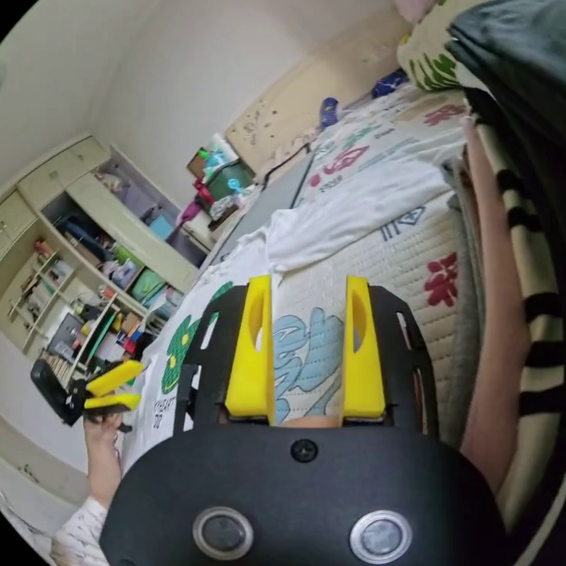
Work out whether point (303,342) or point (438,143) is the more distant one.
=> The more distant is point (438,143).
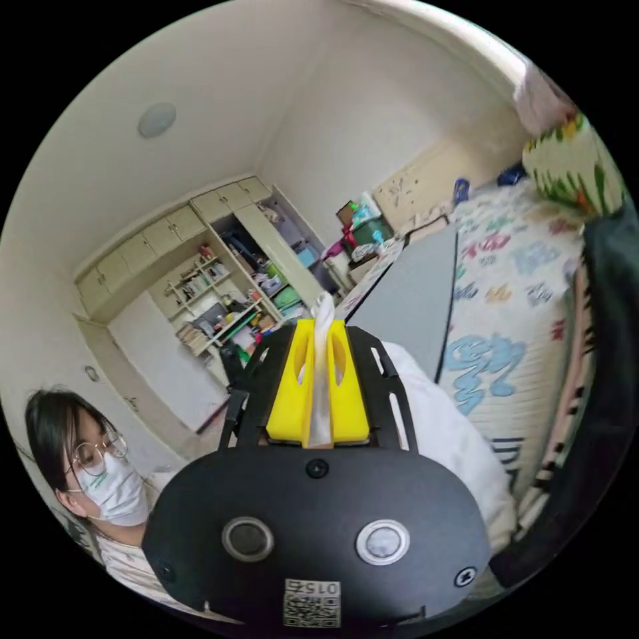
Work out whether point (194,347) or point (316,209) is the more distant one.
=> The more distant is point (316,209).
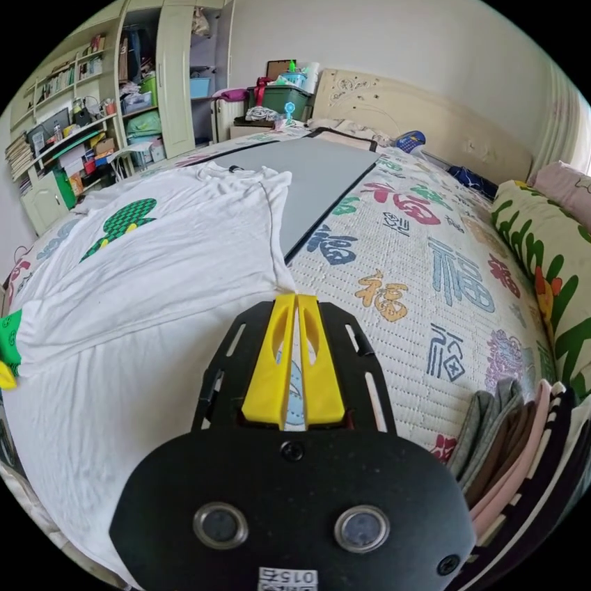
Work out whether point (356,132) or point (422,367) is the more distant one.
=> The more distant is point (356,132).
